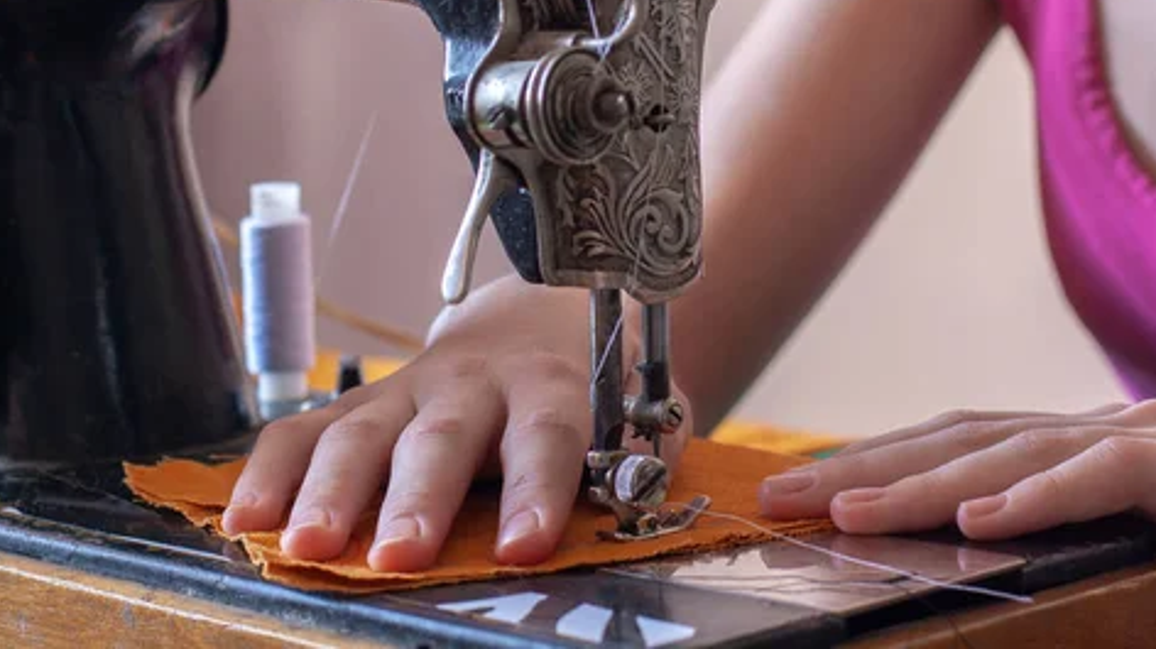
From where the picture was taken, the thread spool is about 89.9cm away.
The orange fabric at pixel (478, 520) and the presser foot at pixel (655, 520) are 4.2cm apart.
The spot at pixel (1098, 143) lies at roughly 92.6cm from the camera.
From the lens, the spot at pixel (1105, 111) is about 92.9cm away.
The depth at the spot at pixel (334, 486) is 67.3cm.
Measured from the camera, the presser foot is 65.9cm away.
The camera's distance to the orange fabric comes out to 67.6cm.
